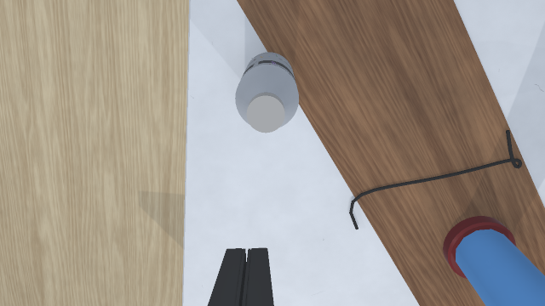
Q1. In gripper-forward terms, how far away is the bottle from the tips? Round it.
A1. 23 centimeters.

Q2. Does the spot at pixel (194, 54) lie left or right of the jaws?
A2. Left.

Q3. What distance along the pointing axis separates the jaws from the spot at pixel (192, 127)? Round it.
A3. 39 centimeters.

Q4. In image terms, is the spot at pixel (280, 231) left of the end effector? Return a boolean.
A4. False

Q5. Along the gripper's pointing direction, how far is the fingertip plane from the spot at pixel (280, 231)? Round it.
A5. 40 centimeters.

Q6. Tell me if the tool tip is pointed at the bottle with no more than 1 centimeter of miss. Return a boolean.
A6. False

